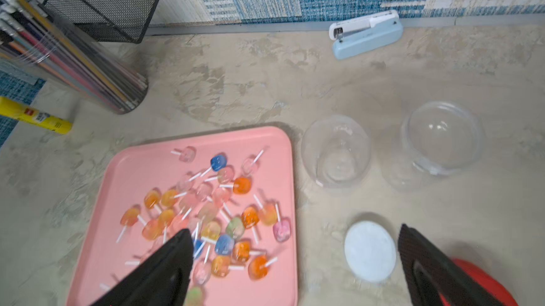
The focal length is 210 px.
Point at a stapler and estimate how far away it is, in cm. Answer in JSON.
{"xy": [360, 34], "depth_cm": 32.5}
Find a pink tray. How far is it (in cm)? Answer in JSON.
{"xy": [144, 167], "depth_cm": 33.7}
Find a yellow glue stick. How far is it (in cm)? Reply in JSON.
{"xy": [63, 126], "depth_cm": 40.5}
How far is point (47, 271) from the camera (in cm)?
31.0
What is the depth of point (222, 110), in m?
0.355
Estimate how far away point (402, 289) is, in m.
0.219
